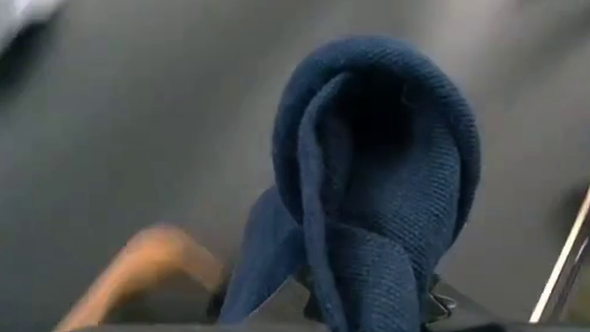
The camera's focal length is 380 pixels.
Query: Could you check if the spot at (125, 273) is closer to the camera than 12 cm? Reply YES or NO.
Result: NO
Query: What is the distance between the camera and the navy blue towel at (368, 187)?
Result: 8.5 cm
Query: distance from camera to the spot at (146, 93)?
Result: 31.2 cm
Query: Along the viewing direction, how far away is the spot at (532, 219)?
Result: 32.4 cm
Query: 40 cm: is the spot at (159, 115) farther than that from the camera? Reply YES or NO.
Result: NO
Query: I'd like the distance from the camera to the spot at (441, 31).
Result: 35.8 cm
